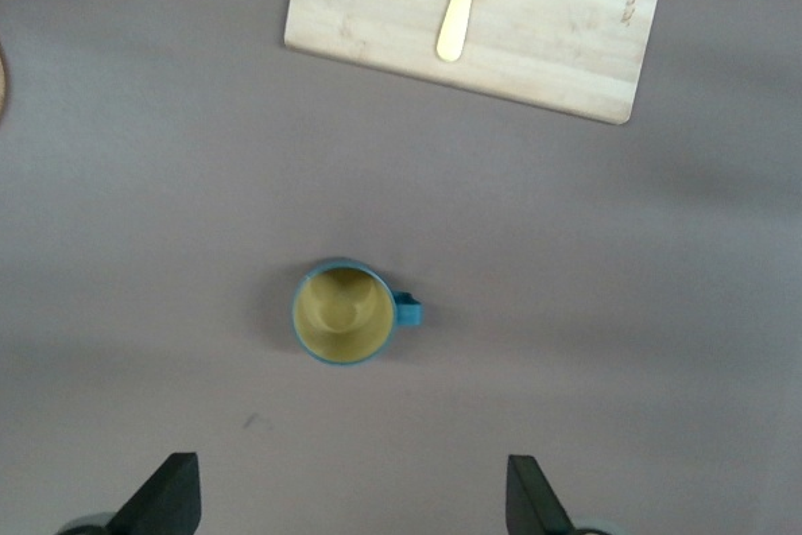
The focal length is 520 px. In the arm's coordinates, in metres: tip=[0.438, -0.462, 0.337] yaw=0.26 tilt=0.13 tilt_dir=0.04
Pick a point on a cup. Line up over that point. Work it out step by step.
Cup: at (347, 311)
Spot straight below the gripper: (331, 312)
Offset right in the image ≈ 0.015 m
Offset up in the image ≈ 0.001 m
Image right, in the arm's axes = (cos(yaw), sin(yaw)) = (cos(0.26), sin(0.26)) = (0.966, 0.257)
Image up, in the arm's axes = (-sin(yaw), cos(yaw)) = (-0.257, 0.966)
Move = offset right × image right + offset up × image up = 0.015 × (0.966, 0.257) + 0.001 × (-0.257, 0.966) = (0.014, 0.005) m
Target = tip + move = (0.438, -0.462) + (0.014, 0.005) = (0.452, -0.457) m
Distance to move = √(0.014² + 0.005²) = 0.015 m
Lined up to begin with (within 0.02 m)? 0.015 < 0.02, so yes
